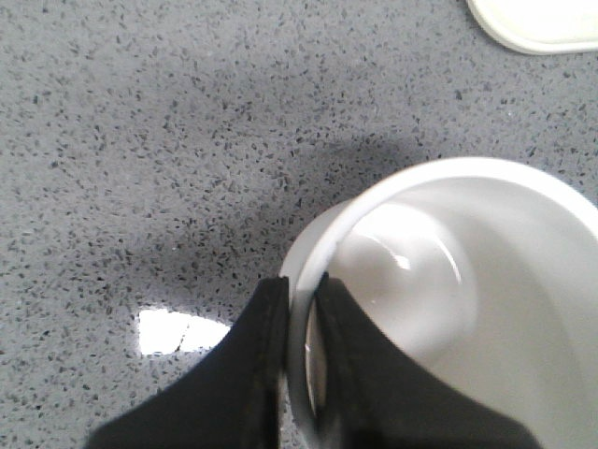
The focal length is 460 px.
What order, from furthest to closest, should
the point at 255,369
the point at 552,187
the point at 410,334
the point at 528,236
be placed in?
the point at 410,334, the point at 528,236, the point at 552,187, the point at 255,369

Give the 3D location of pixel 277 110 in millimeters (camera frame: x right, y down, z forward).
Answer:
(-10, -40, 199)

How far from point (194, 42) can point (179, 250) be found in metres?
0.089

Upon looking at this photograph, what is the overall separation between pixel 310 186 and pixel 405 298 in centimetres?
6.1

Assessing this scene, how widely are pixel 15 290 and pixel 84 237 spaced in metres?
0.035

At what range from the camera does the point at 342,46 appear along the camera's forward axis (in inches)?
7.93

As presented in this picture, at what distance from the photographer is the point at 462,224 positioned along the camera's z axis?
16.8cm

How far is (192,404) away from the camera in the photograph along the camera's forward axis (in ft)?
0.212

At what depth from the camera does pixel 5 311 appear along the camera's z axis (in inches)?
7.47

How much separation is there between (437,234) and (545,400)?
0.066 m

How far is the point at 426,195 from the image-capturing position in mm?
162

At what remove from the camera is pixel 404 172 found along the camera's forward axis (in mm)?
116

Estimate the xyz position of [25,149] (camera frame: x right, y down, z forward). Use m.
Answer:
(-0.114, -0.023, 0.193)

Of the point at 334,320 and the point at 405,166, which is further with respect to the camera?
the point at 405,166

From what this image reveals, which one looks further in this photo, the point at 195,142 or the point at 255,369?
the point at 195,142

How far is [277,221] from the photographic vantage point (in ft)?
0.647

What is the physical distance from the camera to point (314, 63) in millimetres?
201

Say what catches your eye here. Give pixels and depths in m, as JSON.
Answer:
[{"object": "white mug", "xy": [468, 281], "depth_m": 0.180}]
